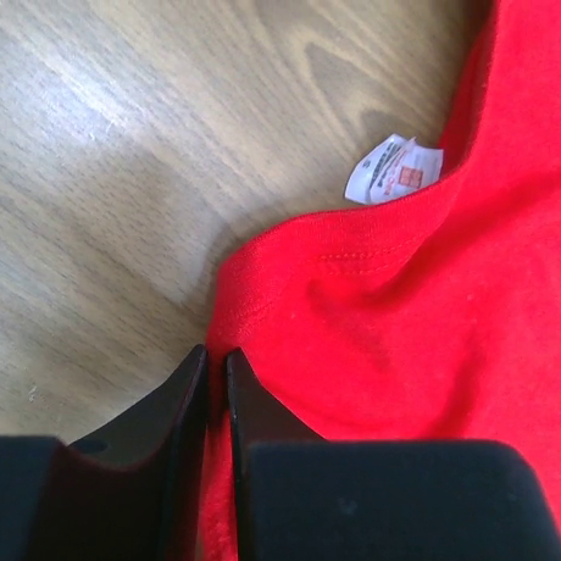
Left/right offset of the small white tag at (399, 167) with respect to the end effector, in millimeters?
The off-center distance of the small white tag at (399, 167) from the gripper centerline is 61 millimeters right.
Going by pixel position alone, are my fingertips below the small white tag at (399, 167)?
Yes.
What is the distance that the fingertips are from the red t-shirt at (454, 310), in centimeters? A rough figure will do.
Right now, the red t-shirt at (454, 310) is 9 centimeters from the gripper tips.
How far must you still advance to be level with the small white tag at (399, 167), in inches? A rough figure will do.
The approach-axis offset between the TCP and the small white tag at (399, 167) is 2 inches.
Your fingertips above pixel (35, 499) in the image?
Yes.
